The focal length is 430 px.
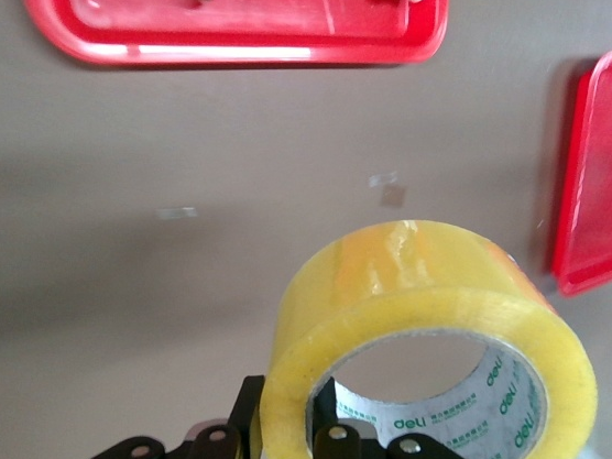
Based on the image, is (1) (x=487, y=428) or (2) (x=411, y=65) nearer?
(1) (x=487, y=428)

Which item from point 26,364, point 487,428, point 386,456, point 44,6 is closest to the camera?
point 386,456

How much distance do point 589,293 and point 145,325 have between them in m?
0.700

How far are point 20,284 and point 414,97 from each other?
399 mm

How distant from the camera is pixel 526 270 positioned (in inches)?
24.03

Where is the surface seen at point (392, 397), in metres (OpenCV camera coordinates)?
(0.115, 0.224, 0.559)

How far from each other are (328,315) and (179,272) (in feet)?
0.959

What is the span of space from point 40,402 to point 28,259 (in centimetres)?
12.9

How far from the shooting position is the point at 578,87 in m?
0.554

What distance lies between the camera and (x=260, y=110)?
1.249 feet

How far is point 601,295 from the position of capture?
2.373ft

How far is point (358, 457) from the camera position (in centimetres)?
10.5

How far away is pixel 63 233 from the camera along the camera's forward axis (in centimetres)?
33.7

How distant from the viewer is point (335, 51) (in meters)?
0.374

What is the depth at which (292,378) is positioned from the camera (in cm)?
12.8

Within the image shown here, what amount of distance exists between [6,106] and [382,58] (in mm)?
303

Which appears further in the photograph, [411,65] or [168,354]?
[411,65]

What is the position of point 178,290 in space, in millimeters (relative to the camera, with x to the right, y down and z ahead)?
(-116, 55, 391)

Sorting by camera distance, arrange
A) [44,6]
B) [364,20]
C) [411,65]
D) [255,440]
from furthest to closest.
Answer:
[411,65], [364,20], [44,6], [255,440]

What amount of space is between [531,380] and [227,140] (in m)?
0.307

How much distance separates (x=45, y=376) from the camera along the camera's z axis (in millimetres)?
360

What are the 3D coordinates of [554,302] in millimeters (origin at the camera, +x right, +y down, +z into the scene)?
(395, 116, 664)

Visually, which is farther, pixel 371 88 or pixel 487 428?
pixel 371 88
